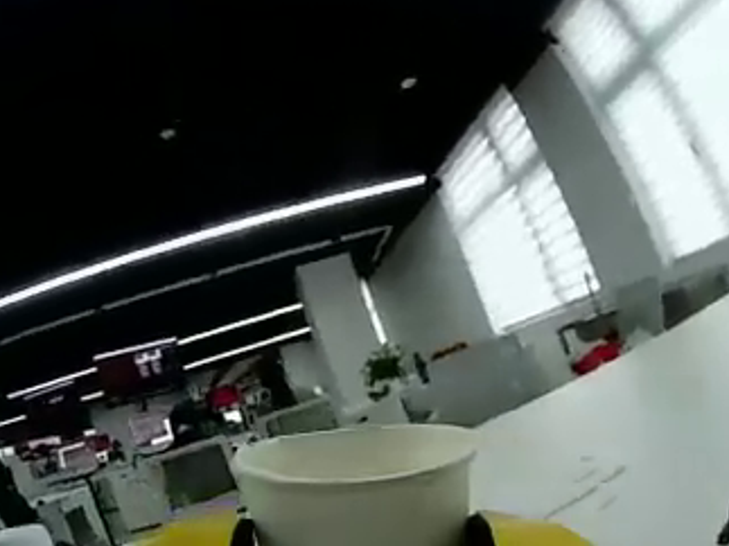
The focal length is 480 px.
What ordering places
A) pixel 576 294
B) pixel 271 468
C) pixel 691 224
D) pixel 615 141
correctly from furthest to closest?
1. pixel 576 294
2. pixel 615 141
3. pixel 691 224
4. pixel 271 468

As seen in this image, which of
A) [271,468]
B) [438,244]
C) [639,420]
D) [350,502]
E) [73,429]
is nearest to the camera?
[350,502]

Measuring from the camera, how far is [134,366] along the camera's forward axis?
294.6 centimetres

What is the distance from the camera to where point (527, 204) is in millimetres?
3879

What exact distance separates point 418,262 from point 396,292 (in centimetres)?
99.9

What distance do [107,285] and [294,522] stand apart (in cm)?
539.1

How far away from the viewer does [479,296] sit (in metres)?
5.168

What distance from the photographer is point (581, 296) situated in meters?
3.465

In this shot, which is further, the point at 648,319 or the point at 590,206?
the point at 590,206

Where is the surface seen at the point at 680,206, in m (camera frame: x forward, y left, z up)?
(2.308, -1.815, 0.408)

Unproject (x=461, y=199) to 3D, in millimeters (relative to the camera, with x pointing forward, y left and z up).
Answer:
(4949, -1018, 777)

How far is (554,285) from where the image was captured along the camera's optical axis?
149.50 inches

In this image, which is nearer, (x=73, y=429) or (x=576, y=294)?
(x=73, y=429)

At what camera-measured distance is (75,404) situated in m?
3.002

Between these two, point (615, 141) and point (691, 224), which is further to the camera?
point (615, 141)

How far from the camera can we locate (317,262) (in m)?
6.412

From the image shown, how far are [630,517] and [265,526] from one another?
366mm

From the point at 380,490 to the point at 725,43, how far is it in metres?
2.638

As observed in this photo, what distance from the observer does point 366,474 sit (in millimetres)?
131

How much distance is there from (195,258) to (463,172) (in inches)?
119.80

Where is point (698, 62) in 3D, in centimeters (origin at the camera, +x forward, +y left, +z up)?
(186.0, -172.2, 112.7)

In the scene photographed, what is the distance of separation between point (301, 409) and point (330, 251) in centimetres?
411.6

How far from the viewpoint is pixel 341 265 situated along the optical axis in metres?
6.508
